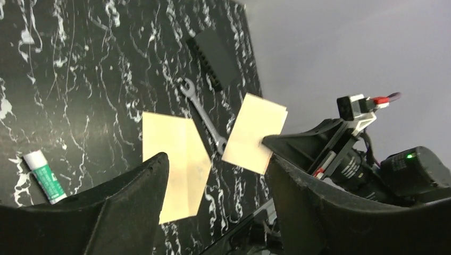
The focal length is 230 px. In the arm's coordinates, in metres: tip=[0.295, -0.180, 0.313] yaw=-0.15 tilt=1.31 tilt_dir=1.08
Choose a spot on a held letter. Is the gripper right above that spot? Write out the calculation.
Held letter: at (256, 133)
Spot straight below the gripper: (58, 176)
Gap right in the image ≈ 0.183 m
Gap up in the image ≈ 0.065 m
Image right, in the arm's axes = (cos(yaw), sin(yaw)) = (cos(-0.15), sin(-0.15)) = (0.989, -0.149)
Image up, in the arm's axes = (-sin(yaw), cos(yaw)) = (0.149, 0.989)
Move = gap right × image right + gap up × image up = 0.183 × (0.989, -0.149) + 0.065 × (0.149, 0.989) = (0.191, 0.037) m
Target = tip + move = (0.295, -0.180) + (0.191, 0.037) = (0.486, -0.143) m
Length of the move = √(0.191² + 0.037²) = 0.195 m
Lined up (within 0.02 m)? 0.195 ≥ 0.02, so no
